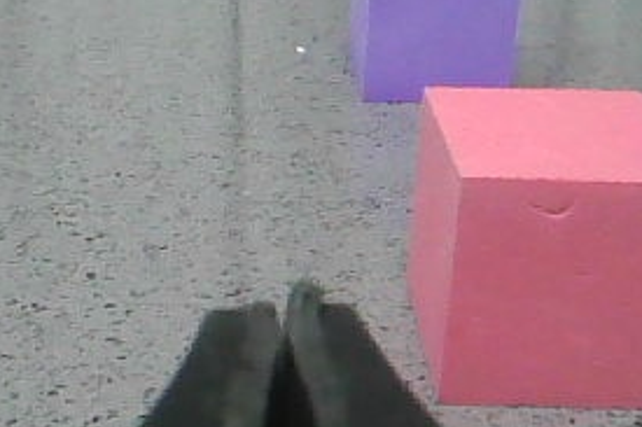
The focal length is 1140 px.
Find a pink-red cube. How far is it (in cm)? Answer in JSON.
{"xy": [568, 208], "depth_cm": 25.3}
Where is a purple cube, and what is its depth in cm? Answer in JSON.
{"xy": [433, 22], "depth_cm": 45.3}
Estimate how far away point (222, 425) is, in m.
0.092
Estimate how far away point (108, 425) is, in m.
0.261
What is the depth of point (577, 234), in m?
0.256
